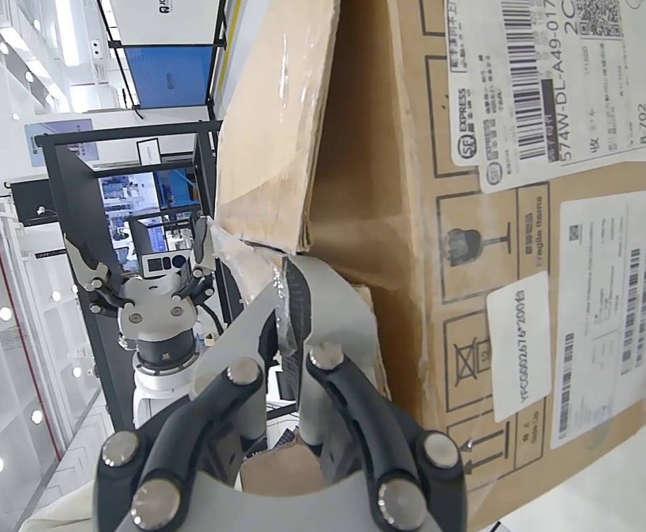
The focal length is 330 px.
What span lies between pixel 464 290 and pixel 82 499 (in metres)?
1.064

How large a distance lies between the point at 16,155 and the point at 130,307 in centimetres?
373.6

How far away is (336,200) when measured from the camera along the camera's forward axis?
0.427 feet

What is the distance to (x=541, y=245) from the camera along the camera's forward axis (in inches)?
4.63

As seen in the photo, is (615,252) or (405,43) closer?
(405,43)

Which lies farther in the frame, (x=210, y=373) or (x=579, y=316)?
(x=579, y=316)

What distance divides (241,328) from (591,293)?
0.134m

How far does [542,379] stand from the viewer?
0.129 metres

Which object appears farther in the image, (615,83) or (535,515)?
(535,515)

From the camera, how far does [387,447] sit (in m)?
0.066

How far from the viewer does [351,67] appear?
10.4 centimetres

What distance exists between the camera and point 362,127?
0.108m

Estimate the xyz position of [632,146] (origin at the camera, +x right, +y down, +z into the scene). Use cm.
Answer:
(12.1, -4.6, 13.0)

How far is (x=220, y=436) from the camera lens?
0.239 feet

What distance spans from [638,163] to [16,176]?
13.311 ft

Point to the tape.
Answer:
[239, 253]

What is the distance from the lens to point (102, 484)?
0.193 feet

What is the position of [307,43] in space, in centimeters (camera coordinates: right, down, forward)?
(-0.6, -7.4, 10.9)
